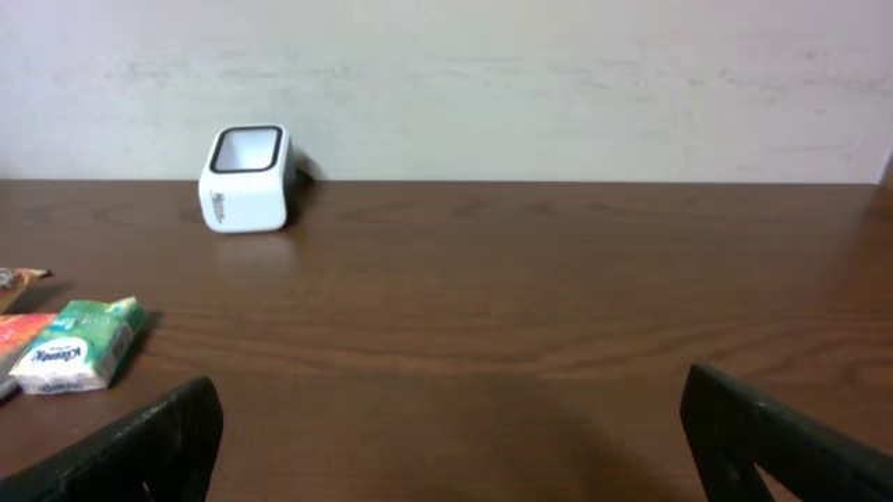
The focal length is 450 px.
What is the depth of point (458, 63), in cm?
53.6
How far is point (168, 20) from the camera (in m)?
0.522
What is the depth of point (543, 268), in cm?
43.5
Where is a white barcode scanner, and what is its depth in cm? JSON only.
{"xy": [249, 175], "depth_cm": 47.0}
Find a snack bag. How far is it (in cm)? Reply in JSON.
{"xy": [73, 357], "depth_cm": 29.4}
